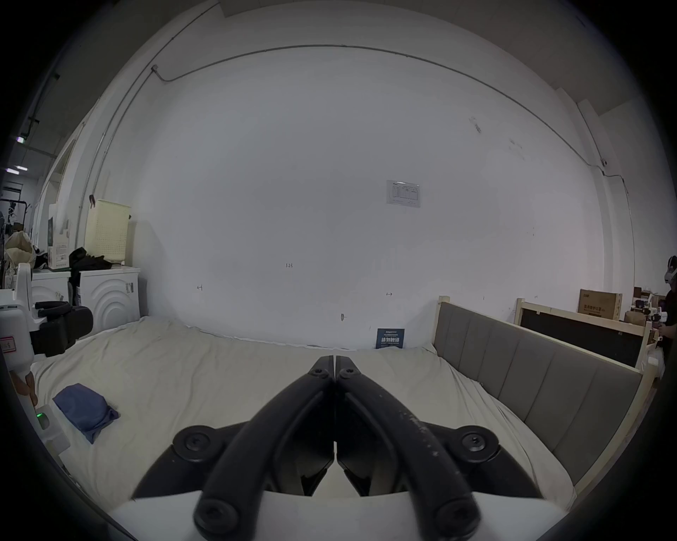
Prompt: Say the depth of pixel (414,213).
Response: 46.2 inches.

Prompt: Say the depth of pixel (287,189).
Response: 45.5 inches.

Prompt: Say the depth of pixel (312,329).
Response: 46.2 inches.

